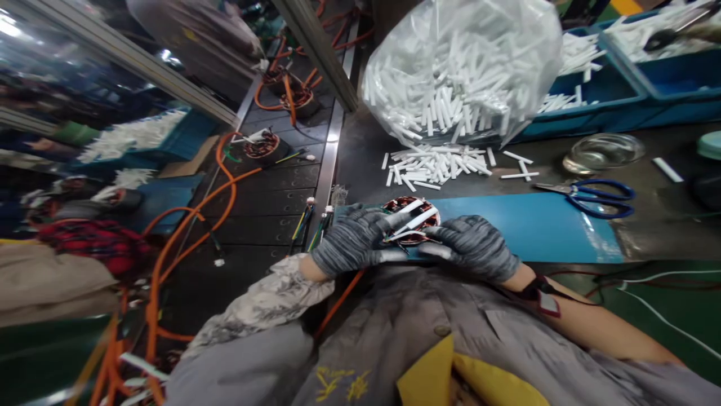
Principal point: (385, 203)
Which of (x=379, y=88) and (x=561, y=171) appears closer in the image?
(x=379, y=88)

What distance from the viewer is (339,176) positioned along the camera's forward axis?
48.1 cm

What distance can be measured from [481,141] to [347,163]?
1.079 ft

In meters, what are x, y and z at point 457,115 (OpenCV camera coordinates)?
(0.130, -0.212, 0.320)

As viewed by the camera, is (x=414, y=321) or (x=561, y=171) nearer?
(x=414, y=321)

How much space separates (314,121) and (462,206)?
1.964 feet

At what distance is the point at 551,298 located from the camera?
0.691 ft

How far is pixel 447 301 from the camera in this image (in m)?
0.283

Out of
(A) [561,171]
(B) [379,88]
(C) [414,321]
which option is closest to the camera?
(C) [414,321]

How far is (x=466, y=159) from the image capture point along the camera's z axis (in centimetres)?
37.9

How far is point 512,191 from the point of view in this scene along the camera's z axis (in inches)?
13.86

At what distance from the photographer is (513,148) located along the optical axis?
15.36 inches

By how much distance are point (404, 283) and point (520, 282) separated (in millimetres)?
207

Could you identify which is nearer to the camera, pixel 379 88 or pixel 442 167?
pixel 379 88

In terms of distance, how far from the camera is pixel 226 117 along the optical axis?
0.707m

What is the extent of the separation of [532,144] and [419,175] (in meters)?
0.262

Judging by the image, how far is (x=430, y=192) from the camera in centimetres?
38.7

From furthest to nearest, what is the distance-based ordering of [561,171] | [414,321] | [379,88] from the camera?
[561,171] > [379,88] > [414,321]

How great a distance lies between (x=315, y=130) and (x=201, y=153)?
499 millimetres

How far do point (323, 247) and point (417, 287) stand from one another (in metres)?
0.219

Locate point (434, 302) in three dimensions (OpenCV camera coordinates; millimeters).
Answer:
(78, 209, 282)

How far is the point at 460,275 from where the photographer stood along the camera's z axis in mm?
392

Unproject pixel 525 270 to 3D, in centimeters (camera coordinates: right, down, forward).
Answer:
(18.7, 11.7, 23.6)
